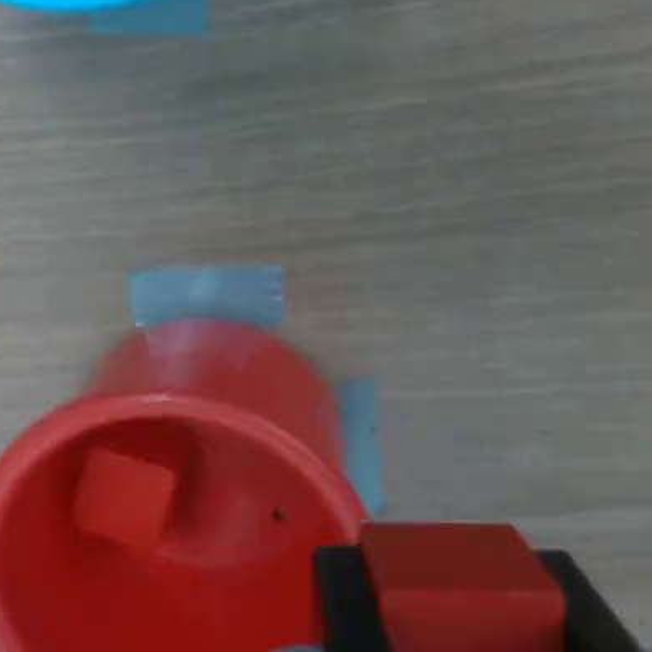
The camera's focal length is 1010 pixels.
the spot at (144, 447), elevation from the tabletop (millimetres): 24
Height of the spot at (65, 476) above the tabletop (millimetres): 31
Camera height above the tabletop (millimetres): 272
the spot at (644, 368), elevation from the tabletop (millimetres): 0
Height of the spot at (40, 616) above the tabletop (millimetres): 61
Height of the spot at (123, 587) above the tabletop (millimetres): 26
